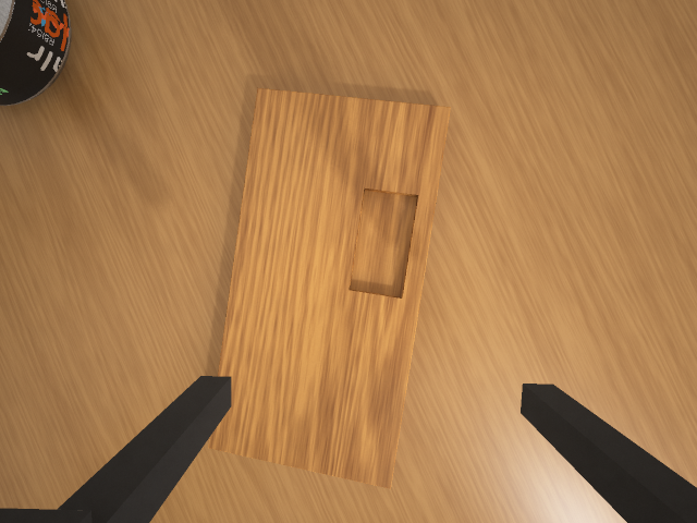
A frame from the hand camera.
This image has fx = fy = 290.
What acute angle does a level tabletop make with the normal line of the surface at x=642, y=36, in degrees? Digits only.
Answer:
90
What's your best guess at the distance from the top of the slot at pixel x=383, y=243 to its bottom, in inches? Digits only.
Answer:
0.2
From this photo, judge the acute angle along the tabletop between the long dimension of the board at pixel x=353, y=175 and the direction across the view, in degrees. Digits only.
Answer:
81
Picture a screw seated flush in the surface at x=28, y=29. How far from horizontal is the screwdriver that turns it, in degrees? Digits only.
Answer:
0
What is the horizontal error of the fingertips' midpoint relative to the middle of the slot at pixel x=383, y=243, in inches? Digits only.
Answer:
2.1
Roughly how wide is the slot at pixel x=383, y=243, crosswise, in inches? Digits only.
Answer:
1.1
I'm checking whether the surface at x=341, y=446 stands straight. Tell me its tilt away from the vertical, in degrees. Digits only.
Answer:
90
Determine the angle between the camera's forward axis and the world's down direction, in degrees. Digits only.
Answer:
6
